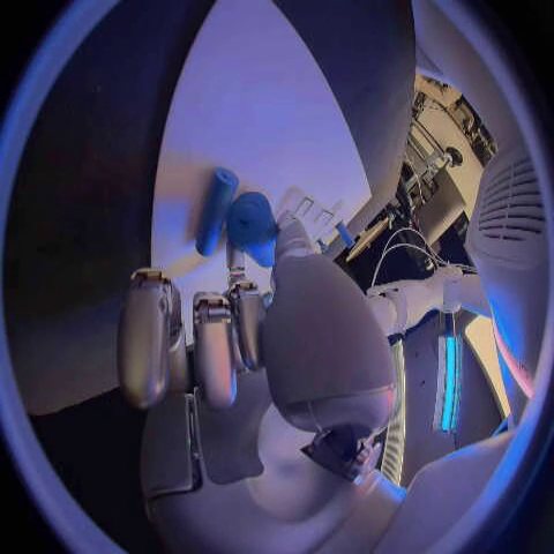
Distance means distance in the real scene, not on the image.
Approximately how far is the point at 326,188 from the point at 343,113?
0.079m

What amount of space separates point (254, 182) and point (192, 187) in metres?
0.045

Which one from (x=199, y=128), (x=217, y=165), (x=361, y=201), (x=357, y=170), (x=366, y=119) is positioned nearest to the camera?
(x=199, y=128)

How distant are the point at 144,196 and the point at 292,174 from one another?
10.8cm

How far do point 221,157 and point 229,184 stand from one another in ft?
0.055

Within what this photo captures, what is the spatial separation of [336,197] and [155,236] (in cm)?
21.7

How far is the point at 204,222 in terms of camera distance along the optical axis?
8.6cm

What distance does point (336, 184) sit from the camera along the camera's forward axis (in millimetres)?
174

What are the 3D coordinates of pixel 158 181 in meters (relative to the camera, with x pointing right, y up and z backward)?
(-0.059, 0.039, -0.061)

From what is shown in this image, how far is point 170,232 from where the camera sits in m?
0.088

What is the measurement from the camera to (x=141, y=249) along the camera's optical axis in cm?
8.1

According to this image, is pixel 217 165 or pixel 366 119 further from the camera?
pixel 366 119

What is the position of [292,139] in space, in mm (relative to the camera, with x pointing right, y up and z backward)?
(13, 76, -92)

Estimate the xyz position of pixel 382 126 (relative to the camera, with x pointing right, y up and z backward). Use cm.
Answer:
(13.4, 14.8, -13.0)

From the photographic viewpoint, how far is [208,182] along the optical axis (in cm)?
8.2

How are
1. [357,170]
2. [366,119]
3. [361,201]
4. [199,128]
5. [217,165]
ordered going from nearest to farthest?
[199,128] → [217,165] → [366,119] → [357,170] → [361,201]

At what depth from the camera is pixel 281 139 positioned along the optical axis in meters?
0.087

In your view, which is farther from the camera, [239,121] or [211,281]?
[211,281]

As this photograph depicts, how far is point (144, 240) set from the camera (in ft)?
0.260

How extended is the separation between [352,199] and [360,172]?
0.061m

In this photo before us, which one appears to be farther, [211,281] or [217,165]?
[211,281]

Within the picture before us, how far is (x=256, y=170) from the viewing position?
97 millimetres

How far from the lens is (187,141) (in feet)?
0.187
